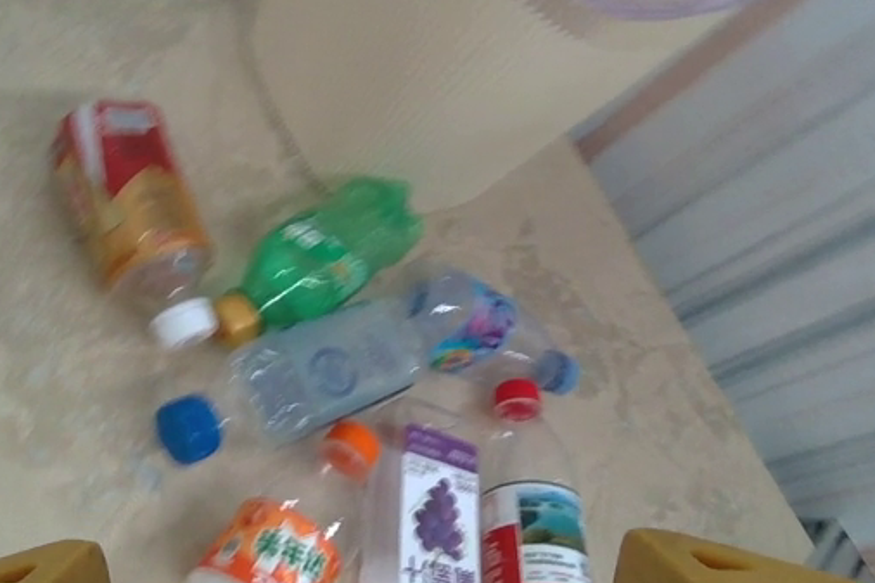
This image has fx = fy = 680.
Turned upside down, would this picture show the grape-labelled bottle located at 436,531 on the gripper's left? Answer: yes
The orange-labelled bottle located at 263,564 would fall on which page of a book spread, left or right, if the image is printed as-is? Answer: left
